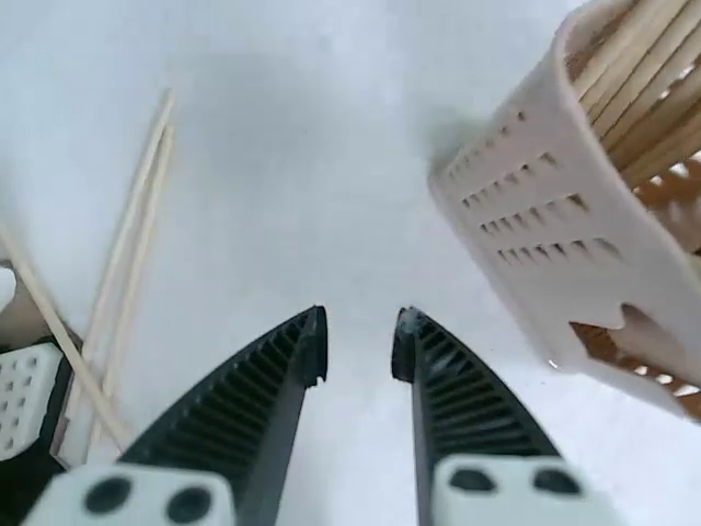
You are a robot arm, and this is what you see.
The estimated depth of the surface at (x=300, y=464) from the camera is 27 centimetres.
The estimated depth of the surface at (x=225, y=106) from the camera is 28 centimetres.
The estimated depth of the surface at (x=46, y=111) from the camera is 28 centimetres.
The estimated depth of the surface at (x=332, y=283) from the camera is 27 centimetres.
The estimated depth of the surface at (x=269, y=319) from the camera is 27 centimetres.
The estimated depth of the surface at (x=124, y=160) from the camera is 28 centimetres.
